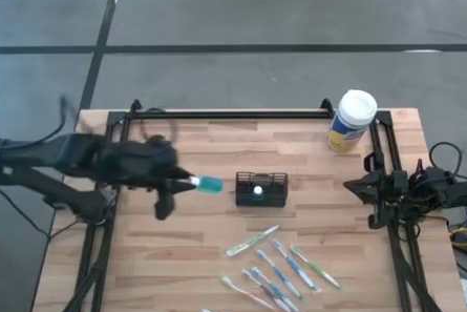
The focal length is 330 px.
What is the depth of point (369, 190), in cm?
79.3
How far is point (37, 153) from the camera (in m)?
0.606
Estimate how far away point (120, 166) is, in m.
0.549
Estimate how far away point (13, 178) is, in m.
0.722
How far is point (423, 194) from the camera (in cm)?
77.7
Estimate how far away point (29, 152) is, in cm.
61.3
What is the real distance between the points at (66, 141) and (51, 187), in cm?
29.2
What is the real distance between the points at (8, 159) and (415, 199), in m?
0.880
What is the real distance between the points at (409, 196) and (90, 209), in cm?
79.7
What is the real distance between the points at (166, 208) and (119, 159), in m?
0.135
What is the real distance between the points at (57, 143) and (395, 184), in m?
0.694
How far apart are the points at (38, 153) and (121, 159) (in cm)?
17.8
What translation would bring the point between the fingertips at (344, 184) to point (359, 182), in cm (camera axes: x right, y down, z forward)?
3.5, -0.5, -0.2
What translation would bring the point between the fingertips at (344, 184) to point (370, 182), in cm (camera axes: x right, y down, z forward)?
6.2, -0.5, -0.4
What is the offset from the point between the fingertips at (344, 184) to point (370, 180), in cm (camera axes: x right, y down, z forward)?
6.2, -1.0, -0.5
